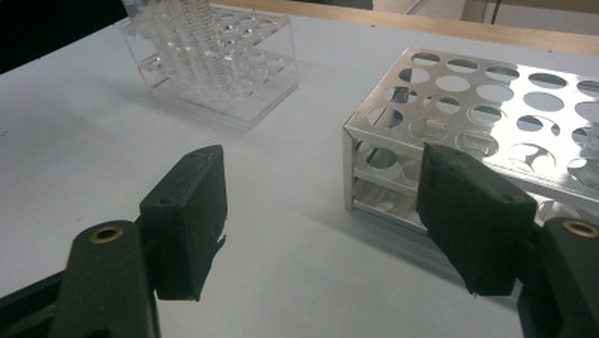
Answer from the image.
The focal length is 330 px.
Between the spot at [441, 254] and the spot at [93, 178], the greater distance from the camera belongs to the spot at [93, 178].
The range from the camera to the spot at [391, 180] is 18.3 centimetres.
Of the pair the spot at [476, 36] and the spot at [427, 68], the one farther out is the spot at [476, 36].
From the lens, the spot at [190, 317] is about 18.2 centimetres away.
